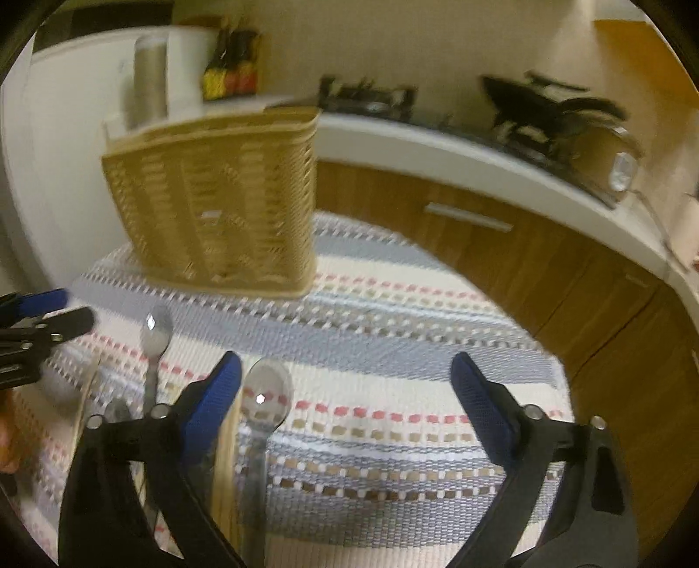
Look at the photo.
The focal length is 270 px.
Who's farther from the camera here, the striped cloth @ (393, 350) or the white counter @ (481, 153)? Answer in a sentence.
=> The farther one is the white counter.
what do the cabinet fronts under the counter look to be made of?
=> wood, or wood-look panels
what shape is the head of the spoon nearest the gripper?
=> It's a rounded oval.
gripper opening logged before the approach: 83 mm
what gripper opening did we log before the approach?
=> It was logged as 83 mm.
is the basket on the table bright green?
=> no, it's tan/yellowish
